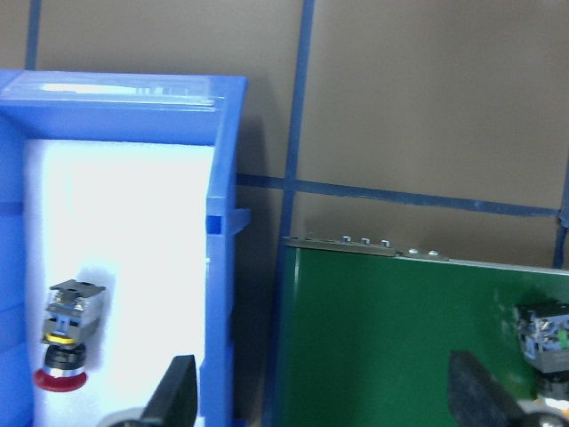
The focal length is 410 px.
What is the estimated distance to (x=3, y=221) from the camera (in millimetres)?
306

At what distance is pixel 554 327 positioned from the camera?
28.2cm

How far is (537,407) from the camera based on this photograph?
0.982ft

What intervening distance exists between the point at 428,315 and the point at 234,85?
8.82 inches

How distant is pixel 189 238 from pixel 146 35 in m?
0.186

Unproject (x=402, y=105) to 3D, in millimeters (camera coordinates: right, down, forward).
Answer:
(99, -94, 359)

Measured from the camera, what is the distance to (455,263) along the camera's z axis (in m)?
0.297

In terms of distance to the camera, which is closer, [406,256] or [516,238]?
[406,256]

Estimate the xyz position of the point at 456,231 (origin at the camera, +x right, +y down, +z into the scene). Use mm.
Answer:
(149, 17, 364)

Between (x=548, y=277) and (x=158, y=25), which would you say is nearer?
(x=548, y=277)

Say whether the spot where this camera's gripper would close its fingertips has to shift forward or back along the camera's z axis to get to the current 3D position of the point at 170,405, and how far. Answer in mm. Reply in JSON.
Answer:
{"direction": "back", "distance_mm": 48}

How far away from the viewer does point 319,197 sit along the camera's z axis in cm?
36.4

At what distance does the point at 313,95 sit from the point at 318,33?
5.4 centimetres

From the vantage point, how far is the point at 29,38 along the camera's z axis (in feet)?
1.185

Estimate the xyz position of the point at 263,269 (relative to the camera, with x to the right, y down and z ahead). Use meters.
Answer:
(-0.022, 0.051, 0.365)

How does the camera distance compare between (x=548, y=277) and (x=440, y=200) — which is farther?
(x=440, y=200)

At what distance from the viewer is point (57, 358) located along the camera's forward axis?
305mm

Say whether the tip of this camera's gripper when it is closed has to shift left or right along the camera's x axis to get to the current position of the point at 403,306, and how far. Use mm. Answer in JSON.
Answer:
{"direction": "right", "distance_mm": 72}

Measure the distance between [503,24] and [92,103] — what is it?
1.129 ft

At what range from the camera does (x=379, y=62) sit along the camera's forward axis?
35.7cm

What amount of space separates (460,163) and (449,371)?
0.260 meters

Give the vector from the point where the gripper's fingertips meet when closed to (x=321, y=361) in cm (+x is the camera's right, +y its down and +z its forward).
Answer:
(1.2, 5.1, 14.2)

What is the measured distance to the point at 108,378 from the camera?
34.1cm

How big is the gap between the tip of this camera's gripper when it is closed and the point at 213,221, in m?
0.109

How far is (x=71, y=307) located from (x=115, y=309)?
40 mm
